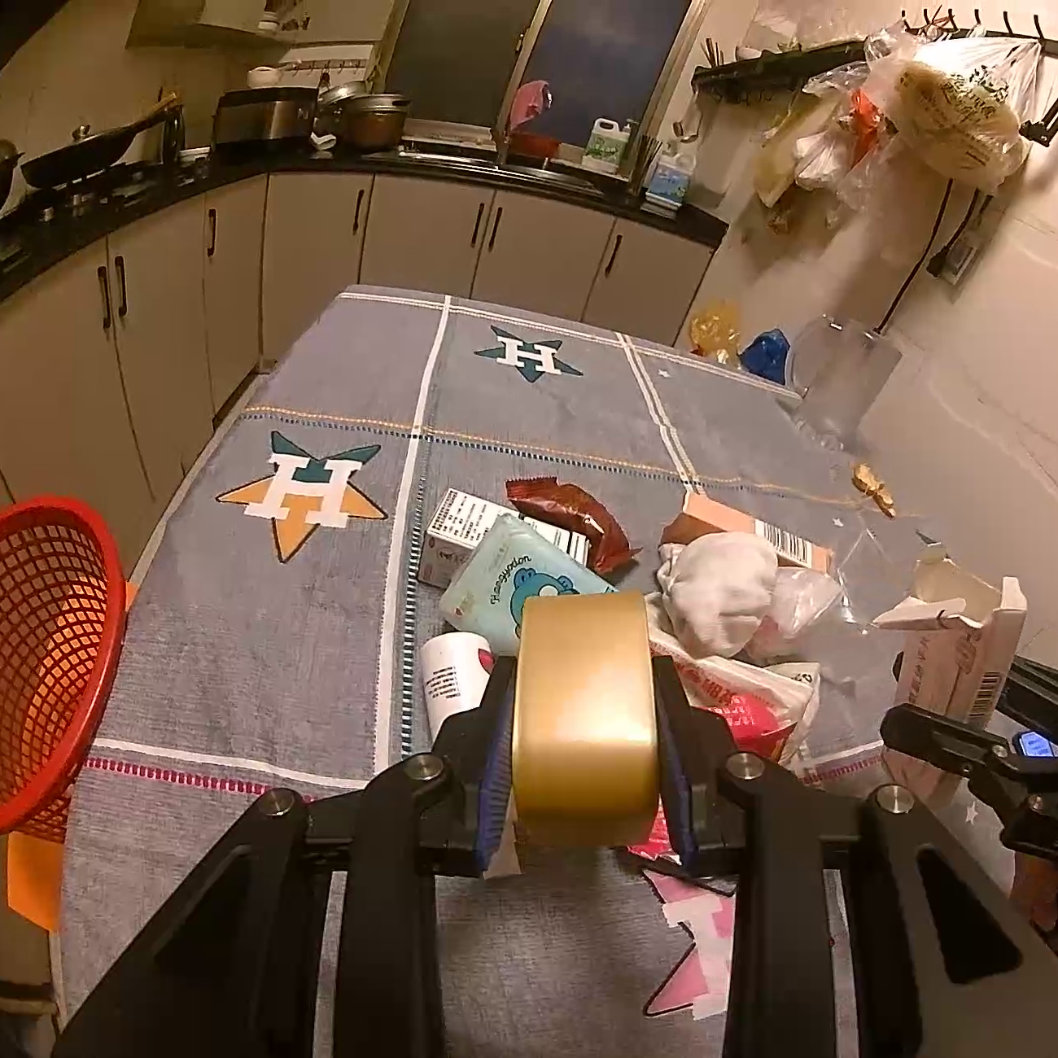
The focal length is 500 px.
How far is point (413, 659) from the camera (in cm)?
21.2
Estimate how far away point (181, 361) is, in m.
0.894
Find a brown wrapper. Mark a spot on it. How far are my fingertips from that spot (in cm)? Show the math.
Where the fingertips would meet: pixel (584, 671), depth ≈ 13.1 cm
Brown wrapper: pixel (569, 509), depth ≈ 27.2 cm
Forward = object depth - fingertip depth = 27.2 - 13.1 = 14.1 cm
Right of the fingertips ≈ -0.8 cm
Down from the fingertips ≈ -5.2 cm
Distance = √(forward² + right² + down²) = √(14.1² + (-0.8)² + (-5.2)²) = 15.0 cm
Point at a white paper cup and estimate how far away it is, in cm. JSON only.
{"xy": [456, 662], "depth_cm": 18.6}
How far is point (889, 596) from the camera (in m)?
0.376
